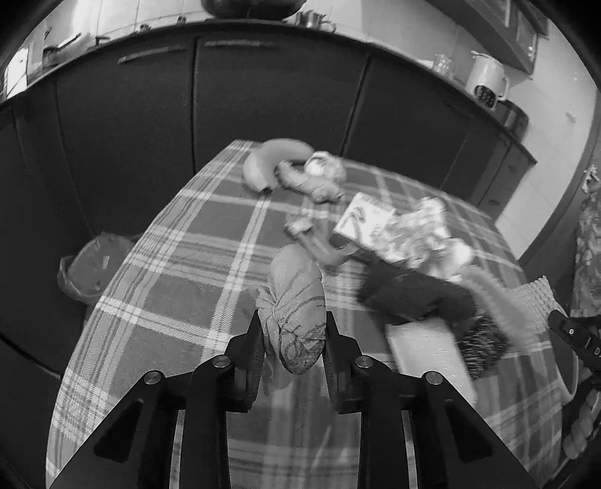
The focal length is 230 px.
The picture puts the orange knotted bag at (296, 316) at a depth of 9.6 cm.
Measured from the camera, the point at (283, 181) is 27.2 cm away.
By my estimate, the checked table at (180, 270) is 16.8 cm from the camera.
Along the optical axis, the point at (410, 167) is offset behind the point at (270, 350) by 54.7 cm.
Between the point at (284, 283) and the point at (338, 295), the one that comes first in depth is the point at (284, 283).
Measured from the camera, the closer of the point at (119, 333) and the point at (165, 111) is the point at (119, 333).
